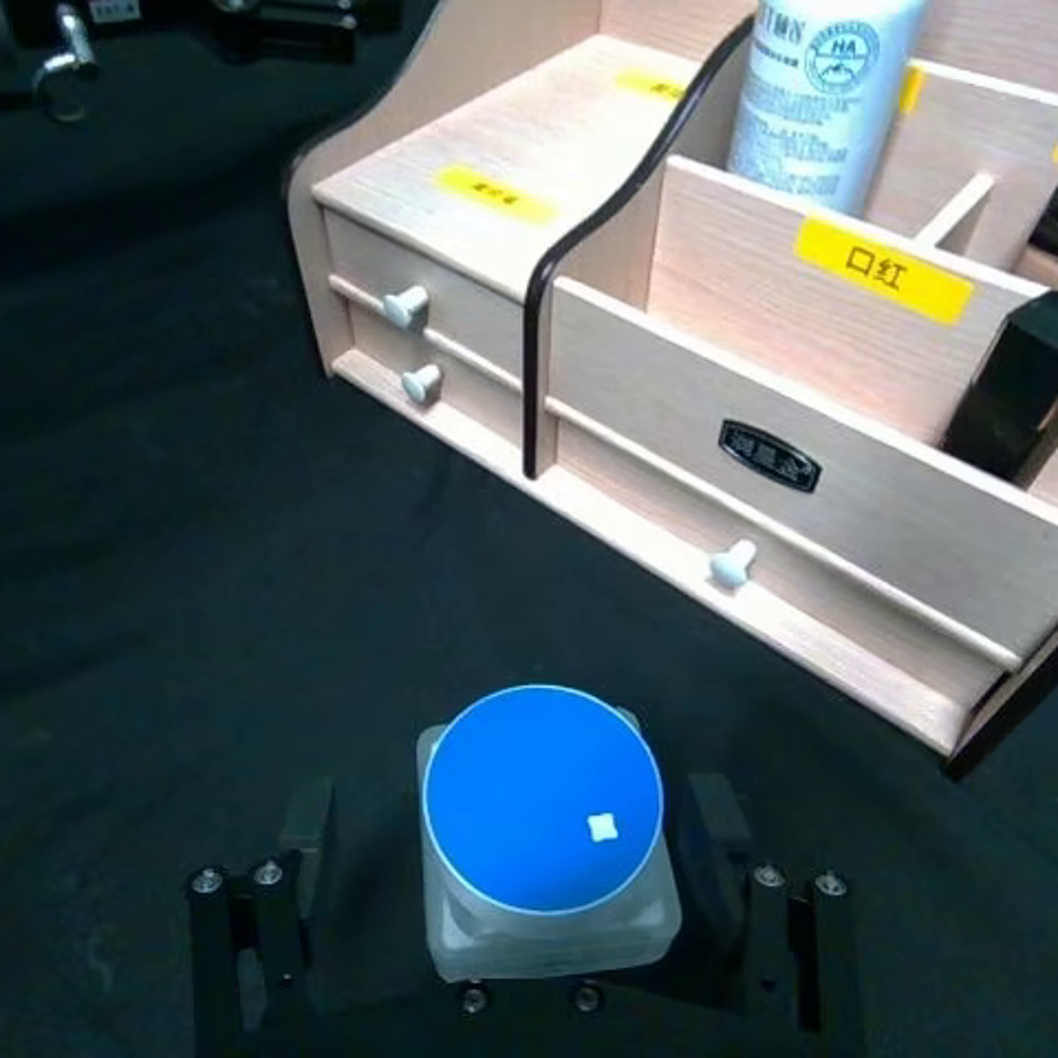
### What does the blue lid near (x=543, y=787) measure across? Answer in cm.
5.2 cm.

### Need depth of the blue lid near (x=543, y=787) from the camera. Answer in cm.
19.4 cm.

